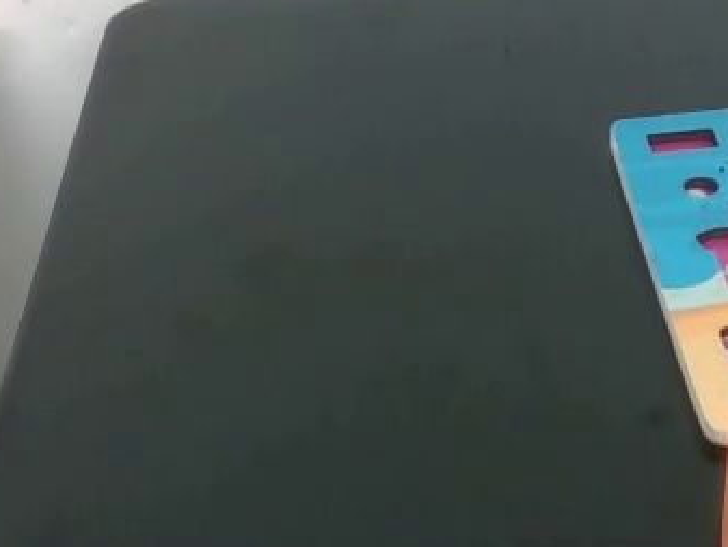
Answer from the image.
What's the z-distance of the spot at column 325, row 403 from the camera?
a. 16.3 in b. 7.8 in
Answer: a
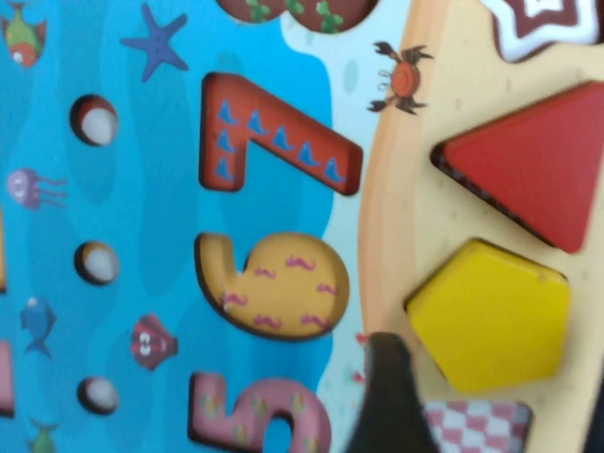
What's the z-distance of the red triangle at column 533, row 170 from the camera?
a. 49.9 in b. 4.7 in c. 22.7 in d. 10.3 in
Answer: b
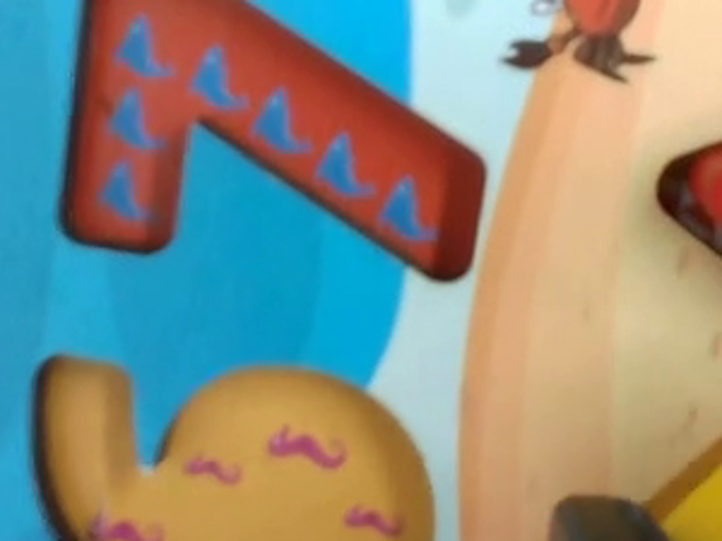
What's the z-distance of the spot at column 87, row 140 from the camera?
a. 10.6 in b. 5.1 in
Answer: b
